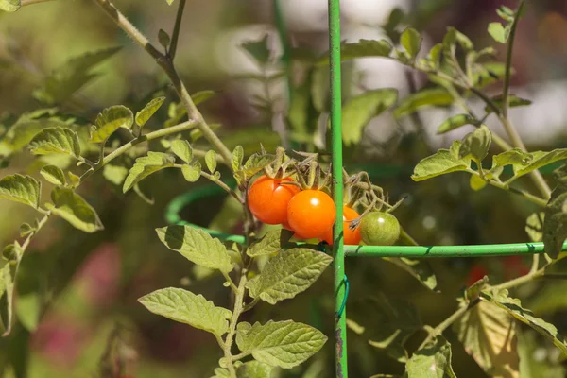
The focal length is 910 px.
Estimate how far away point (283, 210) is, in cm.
49.6
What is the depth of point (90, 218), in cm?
51.7
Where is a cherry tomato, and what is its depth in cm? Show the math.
Location: (271, 198)
Endpoints: (260, 220), (283, 178)
Apparent size = sqrt((283 - 260)^2 + (220 - 178)^2) = 48 px
Physical size: about 2.6 cm
Distance from the camera = focal length * physical size / apparent size = 910 * 2.6 / 48 = 49.3 cm
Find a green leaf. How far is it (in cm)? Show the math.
Location: (188, 309)
Endpoints: (140, 298), (228, 322)
Apparent size = sqrt((228 - 140)^2 + (322 - 298)^2) = 91 px
Physical size: about 4.6 cm
Distance from the camera = focal length * physical size / apparent size = 910 * 4.6 / 91 = 46.0 cm
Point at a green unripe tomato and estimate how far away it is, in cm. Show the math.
Location: (379, 229)
Endpoints: (360, 227), (399, 231)
Apparent size = sqrt((399 - 360)^2 + (231 - 227)^2) = 39 px
Physical size: about 2.1 cm
Distance from the camera = focal length * physical size / apparent size = 910 * 2.1 / 39 = 49.0 cm
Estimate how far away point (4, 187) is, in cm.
49.2
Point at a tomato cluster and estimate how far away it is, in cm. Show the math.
Location: (316, 213)
Endpoints: (248, 194), (399, 235)
Apparent size = sqrt((399 - 248)^2 + (235 - 194)^2) = 156 px
Physical size: about 8.5 cm
Distance from the camera = focal length * physical size / apparent size = 910 * 8.5 / 156 = 49.6 cm
